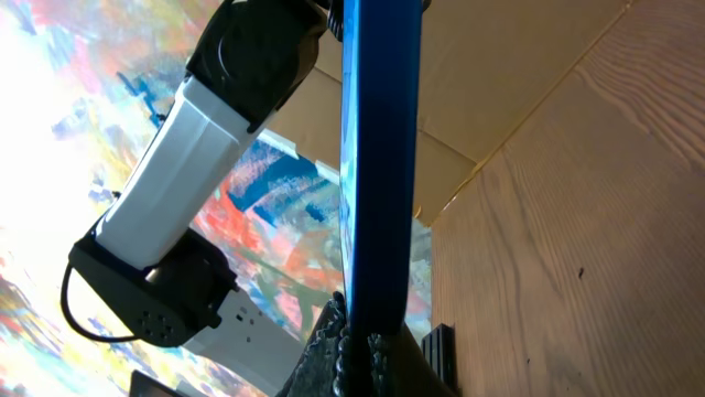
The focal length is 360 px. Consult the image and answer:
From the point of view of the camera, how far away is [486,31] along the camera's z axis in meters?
0.670

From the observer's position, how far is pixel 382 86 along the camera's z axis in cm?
6.2

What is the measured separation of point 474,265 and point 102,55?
993 millimetres

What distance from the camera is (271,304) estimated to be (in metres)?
1.267

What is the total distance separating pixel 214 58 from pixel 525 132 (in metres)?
0.653

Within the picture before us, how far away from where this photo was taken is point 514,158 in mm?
697

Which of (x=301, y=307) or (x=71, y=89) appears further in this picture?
(x=301, y=307)

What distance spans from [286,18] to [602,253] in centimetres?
41.3

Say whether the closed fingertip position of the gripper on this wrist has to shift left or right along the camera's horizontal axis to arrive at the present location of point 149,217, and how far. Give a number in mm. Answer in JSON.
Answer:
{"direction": "left", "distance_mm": 158}

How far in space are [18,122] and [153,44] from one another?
549 millimetres

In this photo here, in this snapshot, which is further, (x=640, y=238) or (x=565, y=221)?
(x=565, y=221)

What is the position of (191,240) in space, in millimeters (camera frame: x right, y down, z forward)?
(-155, 43, 349)

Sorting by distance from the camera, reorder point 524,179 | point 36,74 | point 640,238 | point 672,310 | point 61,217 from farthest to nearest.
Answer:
point 61,217 → point 36,74 → point 524,179 → point 640,238 → point 672,310

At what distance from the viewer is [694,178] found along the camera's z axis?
348mm

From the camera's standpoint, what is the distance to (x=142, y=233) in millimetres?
288

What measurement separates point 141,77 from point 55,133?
1.227 ft

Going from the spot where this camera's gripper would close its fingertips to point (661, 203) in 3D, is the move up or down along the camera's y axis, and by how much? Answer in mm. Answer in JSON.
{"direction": "up", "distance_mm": 28}

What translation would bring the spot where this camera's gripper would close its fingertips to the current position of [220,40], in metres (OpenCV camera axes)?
(-0.078, -0.131, 0.123)

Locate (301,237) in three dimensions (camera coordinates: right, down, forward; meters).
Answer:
(-0.142, 0.122, 1.068)

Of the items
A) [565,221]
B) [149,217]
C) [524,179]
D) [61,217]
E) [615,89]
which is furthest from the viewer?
[61,217]

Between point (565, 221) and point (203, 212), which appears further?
point (203, 212)

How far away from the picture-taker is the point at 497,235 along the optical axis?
0.617m

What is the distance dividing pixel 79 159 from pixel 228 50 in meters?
1.116

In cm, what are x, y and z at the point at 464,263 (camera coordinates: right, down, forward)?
(21.8, 12.5, 67.5)

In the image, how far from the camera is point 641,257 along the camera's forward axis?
0.356 meters

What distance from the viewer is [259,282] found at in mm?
1217

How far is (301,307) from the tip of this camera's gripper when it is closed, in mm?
1213
